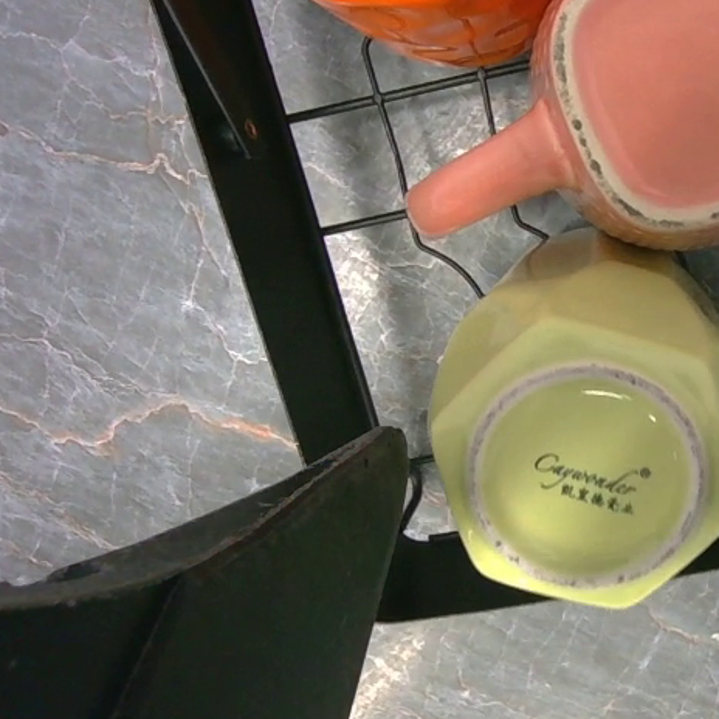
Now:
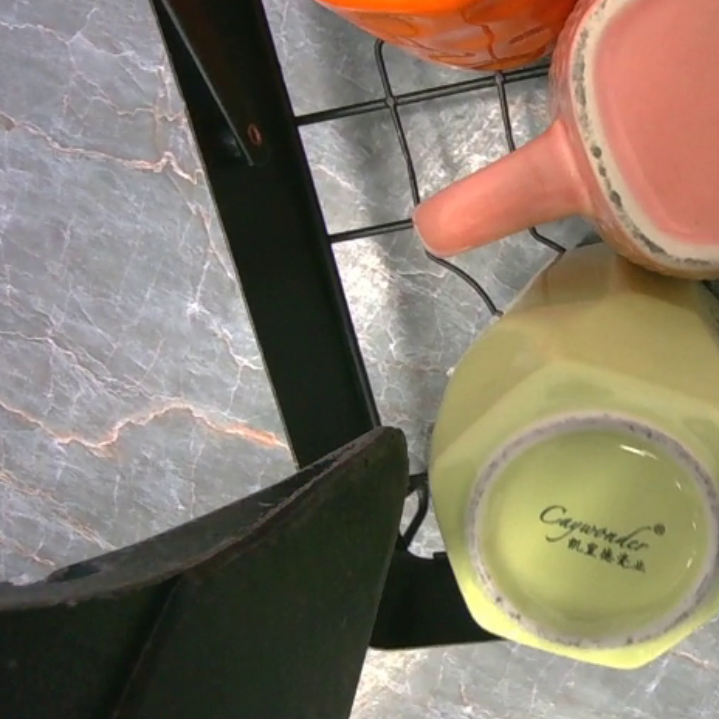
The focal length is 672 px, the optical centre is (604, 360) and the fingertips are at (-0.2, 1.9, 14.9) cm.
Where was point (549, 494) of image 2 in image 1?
[542, 443]
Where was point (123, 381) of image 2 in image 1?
[118, 380]
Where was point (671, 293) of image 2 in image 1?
[649, 262]
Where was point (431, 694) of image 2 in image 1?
[429, 680]
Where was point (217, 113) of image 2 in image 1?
[215, 109]
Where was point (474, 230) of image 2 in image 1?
[463, 209]
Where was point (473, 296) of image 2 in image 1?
[461, 285]
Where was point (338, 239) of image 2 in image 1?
[330, 232]
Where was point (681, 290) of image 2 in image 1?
[658, 260]
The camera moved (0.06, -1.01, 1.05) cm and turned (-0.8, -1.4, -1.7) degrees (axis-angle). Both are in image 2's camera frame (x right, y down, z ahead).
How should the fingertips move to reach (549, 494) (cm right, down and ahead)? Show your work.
Same point in image 1: (542, 443)
Lens distortion: small
Corrected for the turn = (542, 443) rotated by (0.8, 1.4, 1.7) degrees = (556, 432)
Shift in y = 432 - 494 = -62 px
Pixels from centre = 432 - 360 = 72 px
Depth = (focal length * move down - pixels from centre * move ahead) / shift = (672 * (-1.01) - 72 * 1.05) / (-62) = (-678.72 - 75.6) / (-62) = -754.32 / (-62) = 12.2 cm
Right of the camera = (x - centre x) * depth / focal length = (549 - 604) * 12.2 / 672 = -1.0 cm
Down from the camera = (y - centre y) * depth / focal length = (494 - 360) * 12.2 / 672 = 2.4 cm
Offset = (right, down, depth) - fingertips = (-1.0, 2.4, 12.2) - (-0.2, 1.9, 14.9) = (-0.8, 0.5, -2.7) cm
Between the fingers? maybe
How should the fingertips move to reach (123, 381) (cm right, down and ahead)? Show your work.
Same point in image 1: (118, 380)
Lens distortion: small
Corrected for the turn = (118, 380) rotated by (0.8, 1.4, 1.7) degrees = (142, 356)
Shift in y = 356 - 381 = -25 px
Pixels from centre = 356 - 360 = -4 px
Depth = (focal length * move down - pixels from centre * move ahead) / shift = (672 * (-1.01) - (-4) * 1.05) / (-25) = (-678.72 - (-4.2)) / (-25) = -674.52 / (-25) = 27.0 cm
Right of the camera ≈ -19.6 cm
Down from the camera ≈ 0.9 cm
Offset = (right, down, depth) - fingertips = (-19.6, 0.9, 27.0) - (-0.2, 1.9, 14.9) = (-19.4, -1.0, 12.1) cm
Between the fingers? no
